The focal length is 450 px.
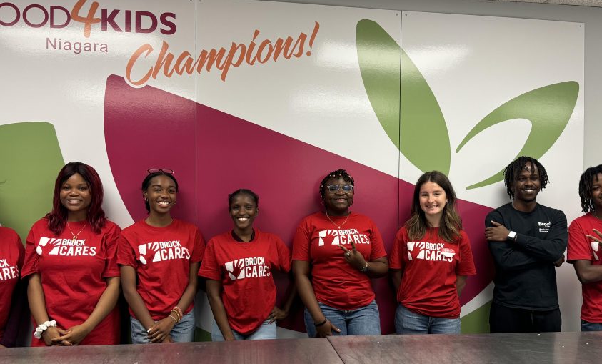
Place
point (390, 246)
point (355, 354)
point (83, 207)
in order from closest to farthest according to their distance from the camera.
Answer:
point (355, 354) < point (83, 207) < point (390, 246)

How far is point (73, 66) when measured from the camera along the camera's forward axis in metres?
2.96

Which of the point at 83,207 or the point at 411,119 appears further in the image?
the point at 411,119

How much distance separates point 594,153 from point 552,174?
40 cm

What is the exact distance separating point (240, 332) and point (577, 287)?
99.8 inches

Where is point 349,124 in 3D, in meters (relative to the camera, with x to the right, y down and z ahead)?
(0.34, -0.41, 3.21)

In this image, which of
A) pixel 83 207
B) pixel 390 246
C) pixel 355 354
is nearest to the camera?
pixel 355 354

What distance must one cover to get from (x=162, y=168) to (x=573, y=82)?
10.2ft

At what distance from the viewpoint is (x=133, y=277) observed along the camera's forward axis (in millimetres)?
2689

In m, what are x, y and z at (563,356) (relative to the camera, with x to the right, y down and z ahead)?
(0.93, 0.62, 1.63)

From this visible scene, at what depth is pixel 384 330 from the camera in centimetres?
324

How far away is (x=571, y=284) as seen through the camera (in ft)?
11.2

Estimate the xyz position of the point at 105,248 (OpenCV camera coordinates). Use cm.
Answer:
(-116, 39, 272)

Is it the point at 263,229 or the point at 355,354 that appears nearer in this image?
the point at 355,354

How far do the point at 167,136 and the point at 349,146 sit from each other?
1.25 metres

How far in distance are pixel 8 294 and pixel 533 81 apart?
3762mm

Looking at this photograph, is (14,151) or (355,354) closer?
(355,354)

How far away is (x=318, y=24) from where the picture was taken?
125 inches

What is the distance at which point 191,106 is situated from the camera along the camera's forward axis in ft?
10.0

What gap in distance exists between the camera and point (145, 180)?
9.33ft

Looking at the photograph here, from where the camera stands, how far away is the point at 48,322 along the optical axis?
2.51 m

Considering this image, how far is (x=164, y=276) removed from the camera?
107 inches

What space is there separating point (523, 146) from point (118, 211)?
293cm
